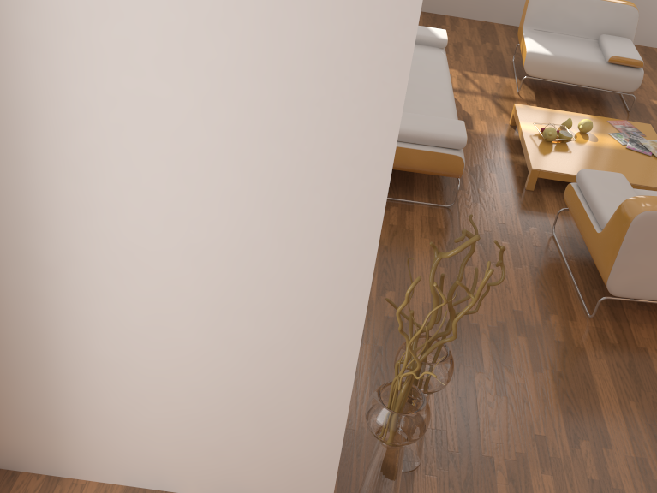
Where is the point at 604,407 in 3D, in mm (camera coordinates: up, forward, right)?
(-678, 3137, 1159)

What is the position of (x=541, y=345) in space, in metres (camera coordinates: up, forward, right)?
(-0.45, 3.43, 0.98)

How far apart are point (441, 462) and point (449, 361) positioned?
1.77ft

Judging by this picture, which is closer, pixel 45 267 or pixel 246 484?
pixel 45 267

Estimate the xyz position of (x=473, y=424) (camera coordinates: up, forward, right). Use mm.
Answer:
(-705, 2981, 574)

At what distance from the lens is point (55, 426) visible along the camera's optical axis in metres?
2.44

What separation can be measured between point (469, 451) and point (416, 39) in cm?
354

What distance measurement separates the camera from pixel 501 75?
6.28 metres

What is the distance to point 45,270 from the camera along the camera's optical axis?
210 cm

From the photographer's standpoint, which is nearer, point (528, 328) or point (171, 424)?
point (171, 424)

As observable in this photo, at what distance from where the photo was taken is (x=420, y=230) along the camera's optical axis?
4129 mm

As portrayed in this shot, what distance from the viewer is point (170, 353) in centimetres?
222

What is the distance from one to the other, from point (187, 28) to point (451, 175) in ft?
9.09

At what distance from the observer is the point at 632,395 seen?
322 centimetres

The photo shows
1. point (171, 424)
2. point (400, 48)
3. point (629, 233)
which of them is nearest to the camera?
point (400, 48)

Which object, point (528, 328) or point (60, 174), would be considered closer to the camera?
point (60, 174)

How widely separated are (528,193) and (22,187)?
11.0 ft

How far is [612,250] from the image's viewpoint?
3431 mm

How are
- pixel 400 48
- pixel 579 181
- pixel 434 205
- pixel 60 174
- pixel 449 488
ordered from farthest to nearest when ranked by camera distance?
pixel 434 205
pixel 579 181
pixel 449 488
pixel 60 174
pixel 400 48

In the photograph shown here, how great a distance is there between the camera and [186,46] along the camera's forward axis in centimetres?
171

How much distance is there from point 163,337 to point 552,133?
3.41 meters

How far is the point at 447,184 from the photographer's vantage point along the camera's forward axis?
4604 mm

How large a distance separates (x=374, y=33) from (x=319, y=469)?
4.70 feet
